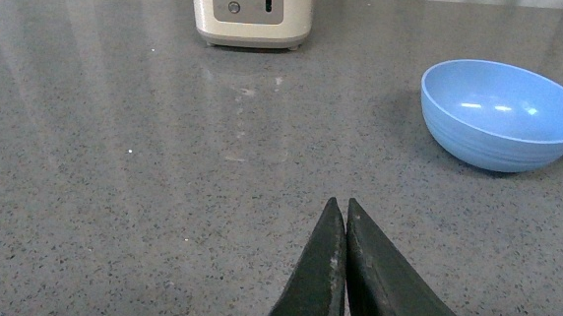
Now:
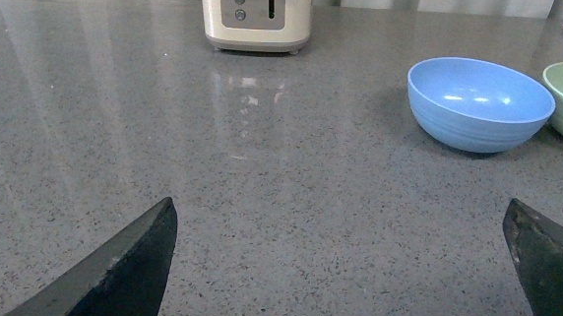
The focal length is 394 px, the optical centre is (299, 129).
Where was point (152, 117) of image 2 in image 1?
[134, 126]
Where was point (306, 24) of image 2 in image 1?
[307, 17]
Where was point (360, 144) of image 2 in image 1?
[367, 159]
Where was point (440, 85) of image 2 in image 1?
[457, 91]
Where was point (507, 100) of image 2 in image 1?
[533, 111]
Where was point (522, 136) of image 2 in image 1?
[552, 156]
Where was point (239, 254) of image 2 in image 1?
[227, 302]
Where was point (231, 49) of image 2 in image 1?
[225, 45]
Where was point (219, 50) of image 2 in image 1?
[212, 46]
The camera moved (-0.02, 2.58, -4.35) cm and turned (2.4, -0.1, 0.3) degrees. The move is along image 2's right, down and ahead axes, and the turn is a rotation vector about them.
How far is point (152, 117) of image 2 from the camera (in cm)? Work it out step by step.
Match in image 1: (134, 126)
Lens distortion: small
Without the rotation = (134, 126) rotated by (-2.4, 0.1, -0.3) degrees = (135, 143)
Shift in y = 143 - 117 = 26 px
Pixels from centre = 143 - 129 = 14 px
Depth = (focal length * move down - pixels from centre * move ahead) / shift = (394 * 2.58 - 14 * (-4.35)) / 26 = (1016.52 - (-60.9)) / 26 = 1077.42 / 26 = 41.4 cm
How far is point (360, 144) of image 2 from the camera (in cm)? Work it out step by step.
Match in image 1: (367, 159)
Lens distortion: small
Without the rotation = (367, 159) rotated by (-2.4, 0.1, -0.3) degrees = (368, 175)
Shift in y = 175 - 144 = 31 px
Pixels from centre = 175 - 129 = 46 px
Depth = (focal length * move down - pixels from centre * move ahead) / shift = (394 * 2.58 - 46 * (-4.35)) / 31 = (1016.52 - (-200.1)) / 31 = 1216.62 / 31 = 39.2 cm
